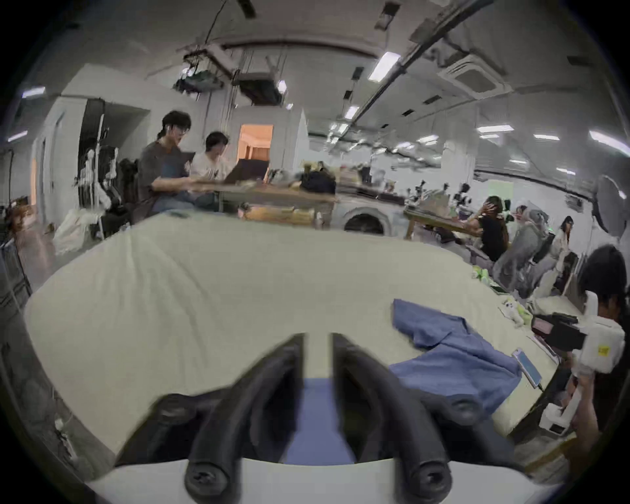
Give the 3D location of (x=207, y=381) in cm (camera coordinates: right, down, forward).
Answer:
(-15.8, 18.8, 20.1)

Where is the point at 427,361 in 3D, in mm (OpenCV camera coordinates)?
(215, 208, 278)

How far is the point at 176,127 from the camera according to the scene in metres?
0.889

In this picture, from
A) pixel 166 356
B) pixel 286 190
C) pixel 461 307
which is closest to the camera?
pixel 166 356

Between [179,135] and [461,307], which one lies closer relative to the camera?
[461,307]

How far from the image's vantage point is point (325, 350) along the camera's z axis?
0.294 metres

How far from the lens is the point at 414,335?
33.9cm

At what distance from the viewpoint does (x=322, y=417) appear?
18.6 cm

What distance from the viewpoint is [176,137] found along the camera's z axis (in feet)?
3.081

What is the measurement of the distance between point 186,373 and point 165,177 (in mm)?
1353

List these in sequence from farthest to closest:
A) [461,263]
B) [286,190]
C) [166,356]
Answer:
[286,190]
[461,263]
[166,356]

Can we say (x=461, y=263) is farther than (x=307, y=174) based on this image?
No

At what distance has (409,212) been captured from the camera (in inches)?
55.69

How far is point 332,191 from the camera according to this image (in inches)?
50.68

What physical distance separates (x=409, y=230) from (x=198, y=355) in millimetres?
1659

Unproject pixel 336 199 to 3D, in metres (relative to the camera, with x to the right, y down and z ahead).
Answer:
(0.154, -0.386, 1.322)

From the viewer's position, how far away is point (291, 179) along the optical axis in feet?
4.414

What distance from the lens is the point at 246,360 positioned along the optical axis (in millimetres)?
246

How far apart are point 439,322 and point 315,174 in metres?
1.192

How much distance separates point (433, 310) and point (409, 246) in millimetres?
601

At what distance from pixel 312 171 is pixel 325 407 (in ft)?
4.442

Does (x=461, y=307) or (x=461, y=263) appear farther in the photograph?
(x=461, y=263)

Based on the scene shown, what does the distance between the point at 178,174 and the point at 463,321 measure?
1.718m
